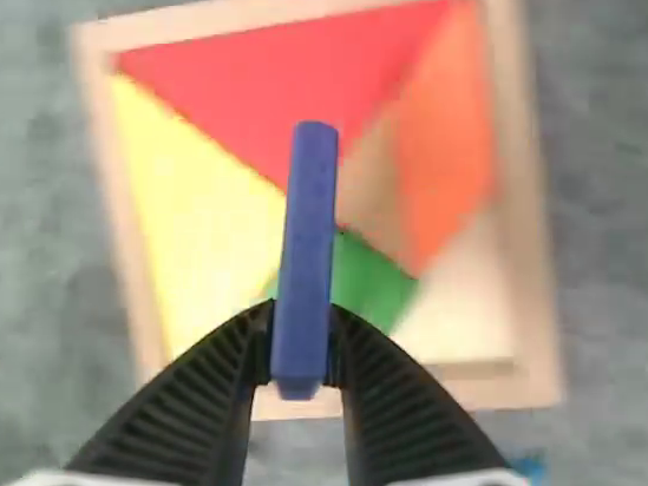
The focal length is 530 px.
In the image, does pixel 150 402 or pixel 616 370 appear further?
pixel 616 370

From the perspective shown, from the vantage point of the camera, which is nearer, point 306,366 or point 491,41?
point 306,366

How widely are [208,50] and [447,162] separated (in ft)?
0.251

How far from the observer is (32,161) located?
0.173 m

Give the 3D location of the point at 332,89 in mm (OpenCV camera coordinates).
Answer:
(2, -44, 151)

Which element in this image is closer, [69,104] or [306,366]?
[306,366]

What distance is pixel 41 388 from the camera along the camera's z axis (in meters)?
0.188

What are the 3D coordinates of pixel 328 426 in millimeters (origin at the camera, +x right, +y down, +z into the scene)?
(1, 59, 174)

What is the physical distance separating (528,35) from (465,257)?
0.205ft

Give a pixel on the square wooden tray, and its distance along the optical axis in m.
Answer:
(528, 185), 0.145 m

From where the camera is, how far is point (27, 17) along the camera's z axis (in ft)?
0.541

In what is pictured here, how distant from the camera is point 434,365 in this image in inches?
6.35

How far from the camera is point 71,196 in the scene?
0.173 meters

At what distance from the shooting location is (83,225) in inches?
6.85

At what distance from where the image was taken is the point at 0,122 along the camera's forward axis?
0.172m

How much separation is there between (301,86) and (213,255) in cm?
5.7

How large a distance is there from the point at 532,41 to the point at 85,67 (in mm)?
131

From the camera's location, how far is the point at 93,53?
0.527 ft
